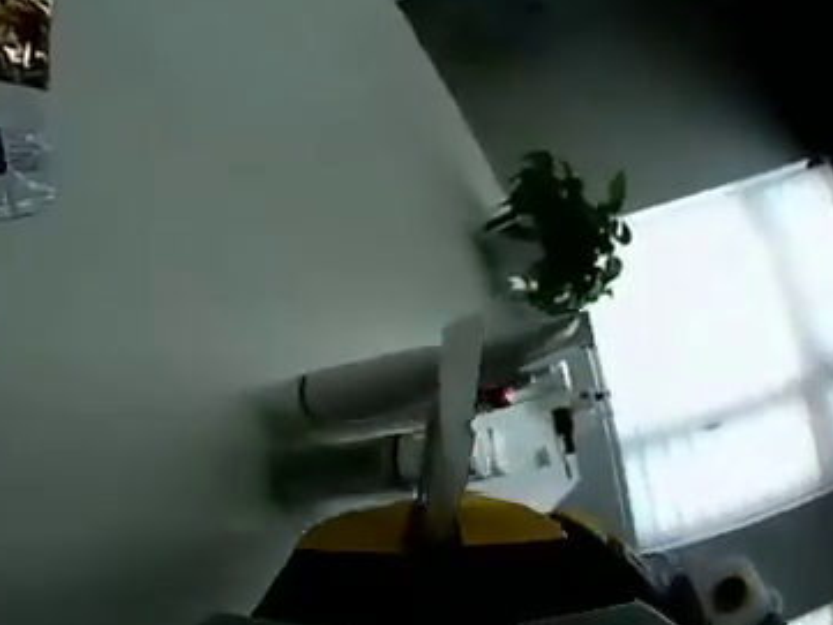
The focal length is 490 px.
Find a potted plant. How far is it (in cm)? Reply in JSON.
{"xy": [554, 243], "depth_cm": 103.7}
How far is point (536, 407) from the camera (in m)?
1.185
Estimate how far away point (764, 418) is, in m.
1.947
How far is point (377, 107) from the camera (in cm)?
66.7
